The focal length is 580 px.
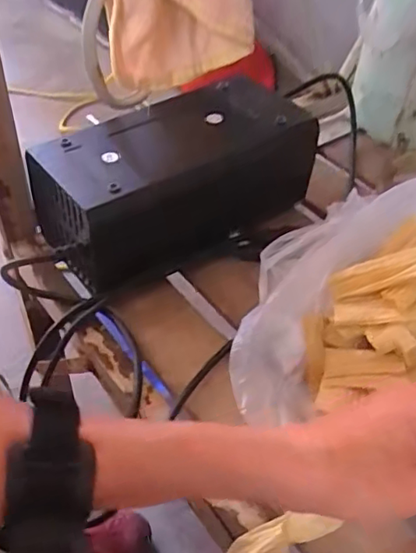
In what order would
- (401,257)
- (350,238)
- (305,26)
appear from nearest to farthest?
(401,257) → (350,238) → (305,26)

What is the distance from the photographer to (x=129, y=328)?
434 millimetres

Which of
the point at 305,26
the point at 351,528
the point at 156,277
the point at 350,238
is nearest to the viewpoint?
the point at 351,528

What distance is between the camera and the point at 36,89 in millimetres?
1570

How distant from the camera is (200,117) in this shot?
487 millimetres

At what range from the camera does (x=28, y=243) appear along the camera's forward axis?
513 millimetres

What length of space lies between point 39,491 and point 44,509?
0.041 feet

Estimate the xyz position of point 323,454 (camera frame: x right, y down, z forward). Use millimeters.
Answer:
(48, 75, 246)

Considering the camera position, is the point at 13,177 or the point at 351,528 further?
the point at 13,177

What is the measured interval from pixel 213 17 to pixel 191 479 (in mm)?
329

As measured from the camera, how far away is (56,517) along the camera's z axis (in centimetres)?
23.7

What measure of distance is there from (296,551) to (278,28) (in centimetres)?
46.4

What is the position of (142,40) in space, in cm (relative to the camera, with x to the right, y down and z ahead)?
(-4.7, -16.5, 42.7)

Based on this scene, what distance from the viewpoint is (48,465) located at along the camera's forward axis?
22.7 centimetres

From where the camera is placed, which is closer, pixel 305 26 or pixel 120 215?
pixel 120 215

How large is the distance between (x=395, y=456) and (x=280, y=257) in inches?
8.31

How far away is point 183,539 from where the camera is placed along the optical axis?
67.5cm

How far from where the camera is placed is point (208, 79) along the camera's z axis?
0.506 m

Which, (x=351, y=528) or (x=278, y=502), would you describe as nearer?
(x=278, y=502)

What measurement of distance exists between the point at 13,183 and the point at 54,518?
31.5cm

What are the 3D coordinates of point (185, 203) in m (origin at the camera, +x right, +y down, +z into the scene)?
(-0.017, -0.053, 0.437)

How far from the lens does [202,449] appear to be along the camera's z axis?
0.241m
